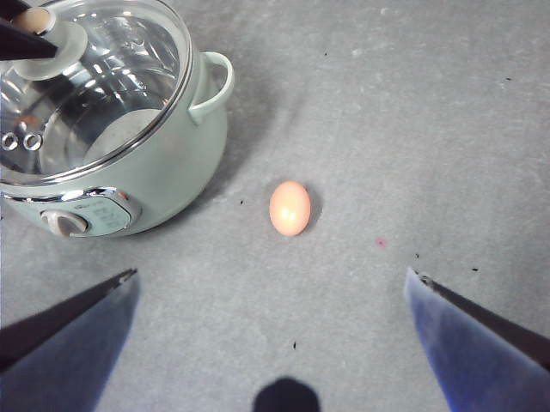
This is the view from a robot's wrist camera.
If a push sent the lid sliding away from the egg seen at (289, 203), which direction would it head from the camera's viewpoint, left or right?
left
To widen the gap between the egg seen at (289, 203) and the lid, which way in the picture should the egg seen at (289, 203) be slid, right or left?
right
If you slide a sheet of paper down over the printed photo from its top edge, which of the egg seen at (289, 203) or the lid gets hidden first?
the lid
